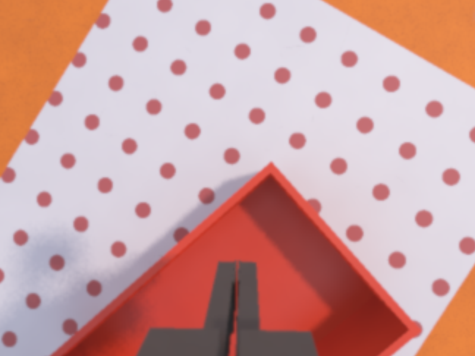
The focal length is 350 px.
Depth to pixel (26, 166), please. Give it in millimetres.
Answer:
324 mm
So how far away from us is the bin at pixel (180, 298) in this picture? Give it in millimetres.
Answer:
304 mm
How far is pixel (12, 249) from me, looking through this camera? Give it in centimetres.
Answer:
32.3 cm
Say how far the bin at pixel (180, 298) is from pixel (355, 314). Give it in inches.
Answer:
5.8 in
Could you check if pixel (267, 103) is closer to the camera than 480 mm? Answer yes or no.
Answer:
Yes
